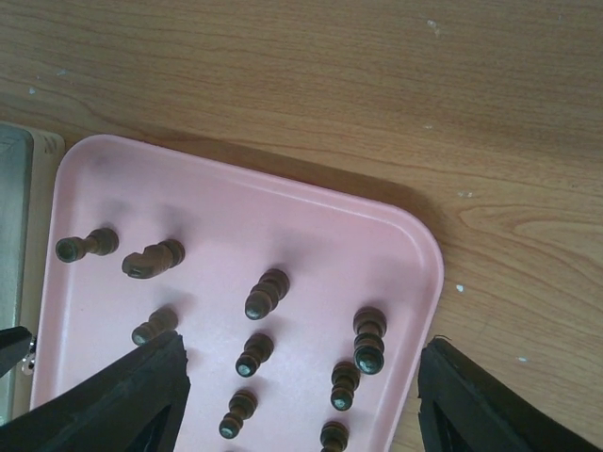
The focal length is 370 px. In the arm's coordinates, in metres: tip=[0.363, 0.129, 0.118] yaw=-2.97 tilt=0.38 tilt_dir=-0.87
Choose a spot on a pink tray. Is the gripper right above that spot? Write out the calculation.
Pink tray: pixel (352, 253)
Where the gripper would land: (345, 266)
Offset right in the picture ≈ 0.003 m
Offset up in the picture ≈ 0.007 m
Picture right, in the arm's axes = (cos(yaw), sin(yaw)) = (cos(-2.97), sin(-2.97)) = (-0.985, -0.171)
Picture up, in the arm's axes = (-sin(yaw), cos(yaw)) = (0.171, -0.985)
Move = offset right × picture right + offset up × picture up = 0.003 × (-0.985, -0.171) + 0.007 × (0.171, -0.985) = (-0.002, -0.007) m
New position = tip + move = (0.363, 0.129) + (-0.002, -0.007) = (0.361, 0.122) m
Length of the move = √((-0.002)² + (-0.007)²) = 0.007 m
Lined up (within 0.02 m)? 0.007 < 0.02, so yes
